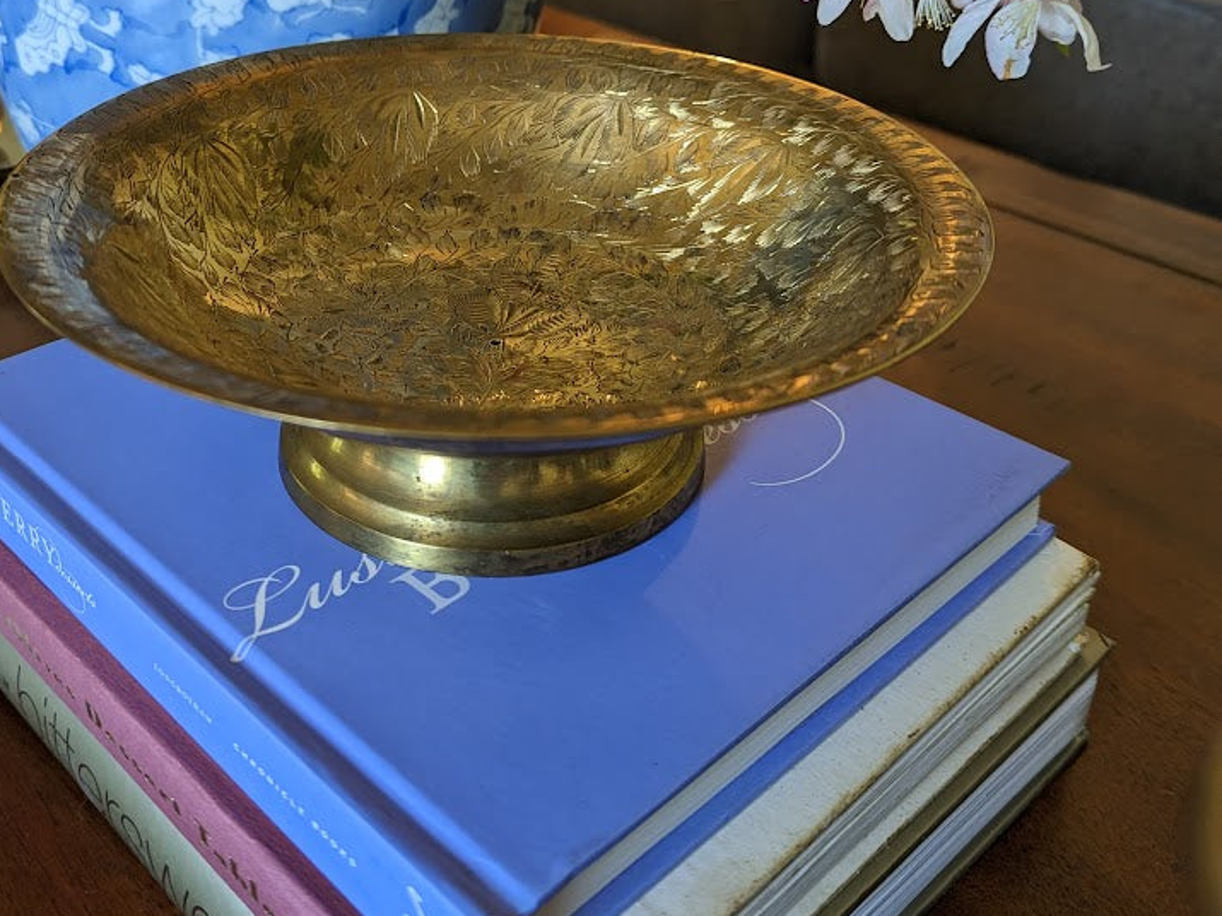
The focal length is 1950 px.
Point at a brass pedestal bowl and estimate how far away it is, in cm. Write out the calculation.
Pixel: (493, 274)
Edge pixels: (2, 258), (983, 274)
Size in pixels = √((983 − 2)² + (274 − 258)²) = 981 px
True size ≈ 23.6 cm
Distance from the camera = focal length × true size ÷ size in pixels = 1950 × 23.6 ÷ 981 = 46.9 cm
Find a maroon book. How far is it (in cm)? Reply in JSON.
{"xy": [289, 886], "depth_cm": 39.0}
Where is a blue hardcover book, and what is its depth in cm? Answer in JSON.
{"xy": [487, 677], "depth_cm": 40.9}
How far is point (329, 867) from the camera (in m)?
0.39
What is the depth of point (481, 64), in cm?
53.6
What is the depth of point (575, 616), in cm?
42.8
